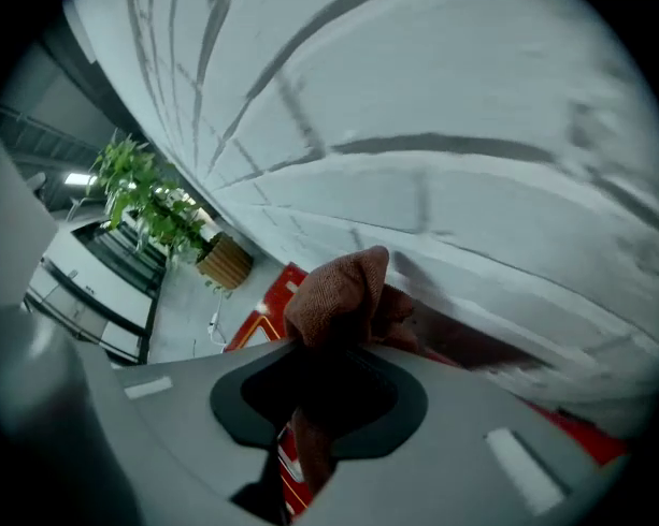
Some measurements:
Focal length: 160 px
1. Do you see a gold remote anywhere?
No.
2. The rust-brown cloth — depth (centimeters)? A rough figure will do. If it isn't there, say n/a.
9
